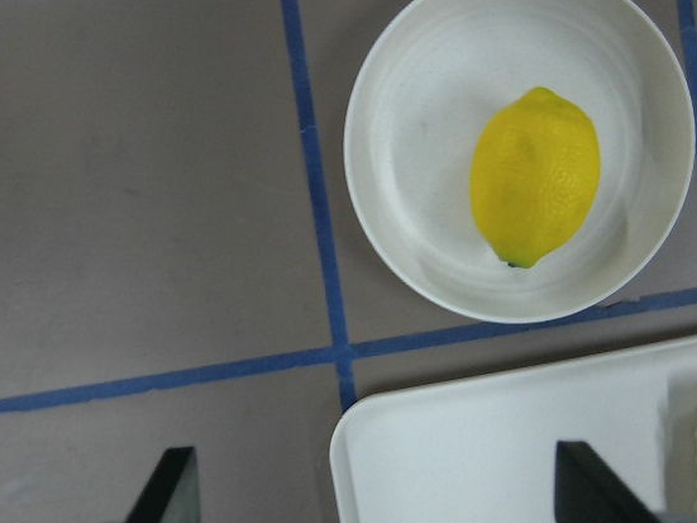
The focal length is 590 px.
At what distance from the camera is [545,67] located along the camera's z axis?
13.67 inches

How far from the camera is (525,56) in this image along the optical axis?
1.134ft

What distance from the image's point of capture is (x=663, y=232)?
1.117 feet

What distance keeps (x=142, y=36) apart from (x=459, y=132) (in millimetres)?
193

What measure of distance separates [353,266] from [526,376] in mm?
126

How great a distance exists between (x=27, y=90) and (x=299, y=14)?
0.163 meters

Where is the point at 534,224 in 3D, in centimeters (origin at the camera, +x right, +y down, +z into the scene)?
(9.3, -1.8, 29.8)

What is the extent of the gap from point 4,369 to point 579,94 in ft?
1.246

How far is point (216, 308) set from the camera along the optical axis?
13.86 inches

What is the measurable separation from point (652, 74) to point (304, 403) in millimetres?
280

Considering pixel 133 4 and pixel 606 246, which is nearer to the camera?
pixel 133 4

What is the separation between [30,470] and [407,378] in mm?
236

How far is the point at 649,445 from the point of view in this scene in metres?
0.377

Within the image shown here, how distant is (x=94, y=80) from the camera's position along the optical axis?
333 millimetres

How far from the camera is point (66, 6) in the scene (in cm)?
32.7

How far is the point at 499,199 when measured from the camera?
30.1cm

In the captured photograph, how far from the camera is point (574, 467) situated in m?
0.136

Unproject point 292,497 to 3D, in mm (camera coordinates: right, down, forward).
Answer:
(-35, 146, 367)

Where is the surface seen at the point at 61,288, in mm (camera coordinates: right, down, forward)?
(-170, 16, 344)

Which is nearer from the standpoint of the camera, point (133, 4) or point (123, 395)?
point (133, 4)
